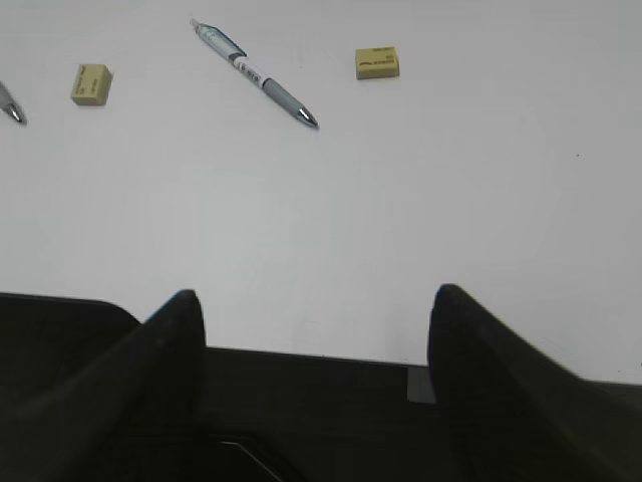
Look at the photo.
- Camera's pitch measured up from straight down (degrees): 20°
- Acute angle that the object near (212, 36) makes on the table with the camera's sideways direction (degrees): 45°
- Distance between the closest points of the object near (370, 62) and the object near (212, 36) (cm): 5.1 centimetres
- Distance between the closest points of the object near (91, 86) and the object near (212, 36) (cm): 7.6 centimetres
